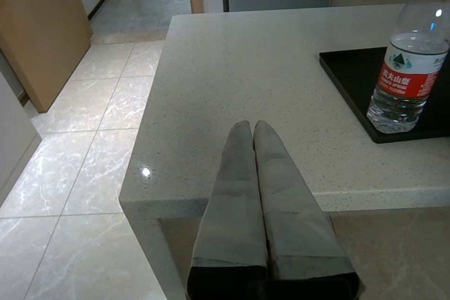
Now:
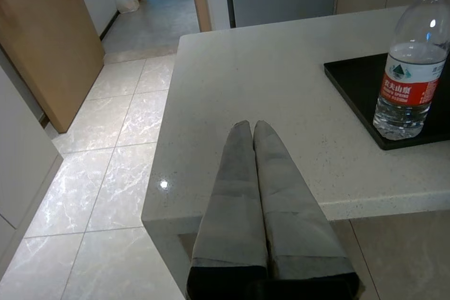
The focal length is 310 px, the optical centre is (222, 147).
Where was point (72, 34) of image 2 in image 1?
[59, 10]
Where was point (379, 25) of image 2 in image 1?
[376, 20]
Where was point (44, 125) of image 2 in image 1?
[23, 103]
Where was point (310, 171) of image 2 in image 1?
[300, 160]
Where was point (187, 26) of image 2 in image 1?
[179, 13]
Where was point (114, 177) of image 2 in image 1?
[95, 160]
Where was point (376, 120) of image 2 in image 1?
[370, 113]
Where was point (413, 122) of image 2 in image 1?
[408, 116]
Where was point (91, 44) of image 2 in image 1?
[78, 23]
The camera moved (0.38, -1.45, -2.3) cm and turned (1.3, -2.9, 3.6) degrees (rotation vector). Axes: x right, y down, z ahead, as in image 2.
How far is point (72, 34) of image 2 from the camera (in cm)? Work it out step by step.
Same point in image 1: (59, 10)
Lens distortion: small
Without the rotation = (59, 10) rotated by (-1.3, 2.9, -3.6) degrees = (72, 31)
Shift in y = 31 - 34 = -3 px, too small to triangulate
Estimated depth ≈ 241.7 cm
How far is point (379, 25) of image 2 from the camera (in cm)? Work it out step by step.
Same point in image 1: (376, 20)
Lens distortion: small
Without the rotation = (376, 20) rotated by (-1.3, 2.9, -3.6) degrees = (386, 15)
Shift in y = 15 - 25 = -10 px
Pixels from centre = 15 - 147 = -132 px
Depth = (focal length * move down - pixels from centre * move ahead) / shift = (310 * (-1.45) - (-132) * (-2.3)) / (-10) = (-449.5 - 303.6) / (-10) = -753.1 / (-10) = 75.3 cm
